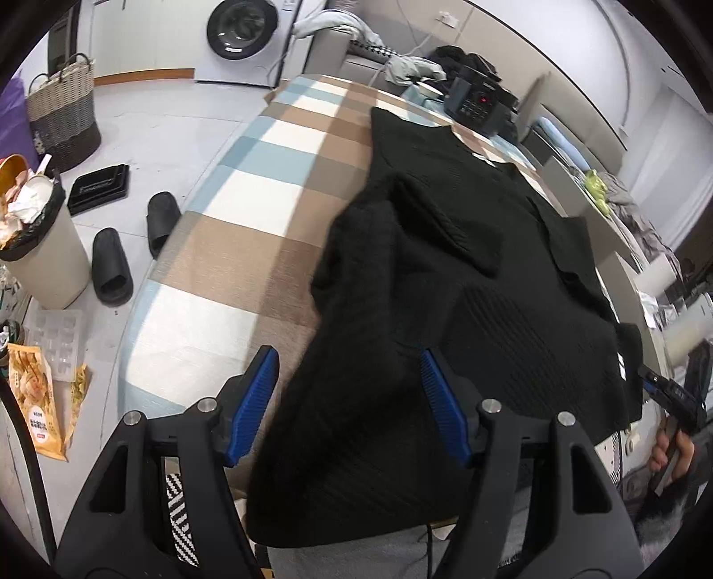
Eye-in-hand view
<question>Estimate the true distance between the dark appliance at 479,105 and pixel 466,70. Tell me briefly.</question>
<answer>I get 7.3 inches.</answer>
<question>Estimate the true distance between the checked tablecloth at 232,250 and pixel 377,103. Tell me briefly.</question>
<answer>I get 19.7 inches.</answer>
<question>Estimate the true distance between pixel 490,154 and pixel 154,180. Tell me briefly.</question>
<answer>I get 46.4 inches.</answer>
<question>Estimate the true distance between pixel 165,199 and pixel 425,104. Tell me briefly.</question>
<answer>I get 48.8 inches.</answer>
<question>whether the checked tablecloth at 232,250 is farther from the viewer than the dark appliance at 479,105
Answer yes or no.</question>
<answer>No.</answer>
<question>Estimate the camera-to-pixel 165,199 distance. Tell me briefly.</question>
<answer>30.3 inches from the camera.</answer>
